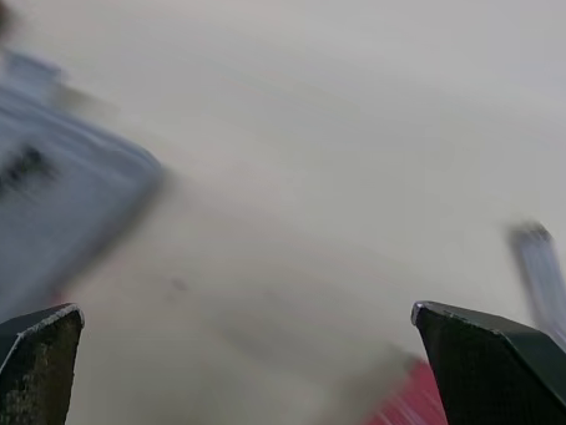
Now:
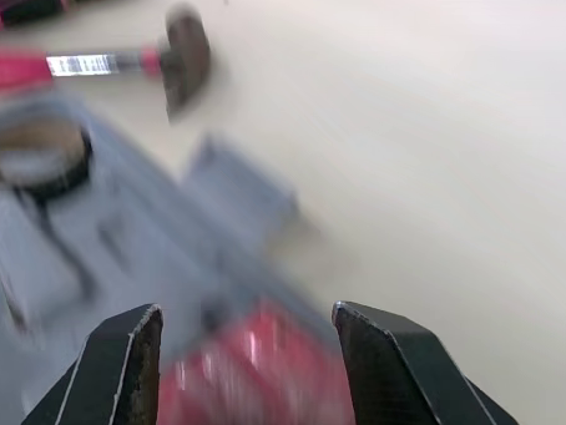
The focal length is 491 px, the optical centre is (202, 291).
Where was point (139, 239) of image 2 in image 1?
out of view
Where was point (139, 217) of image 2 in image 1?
out of view
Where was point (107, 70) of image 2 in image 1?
out of view
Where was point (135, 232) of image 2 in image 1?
out of view
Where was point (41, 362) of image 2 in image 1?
out of view
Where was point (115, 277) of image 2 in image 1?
out of view
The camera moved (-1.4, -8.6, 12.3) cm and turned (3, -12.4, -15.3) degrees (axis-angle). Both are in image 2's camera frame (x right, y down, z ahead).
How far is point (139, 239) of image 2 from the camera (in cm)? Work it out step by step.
In image 1: out of view, so can't triangulate
Depth by eye: about 17.0 cm
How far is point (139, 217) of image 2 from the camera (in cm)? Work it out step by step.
In image 1: out of view, so can't triangulate
Depth by eye: about 17.6 cm
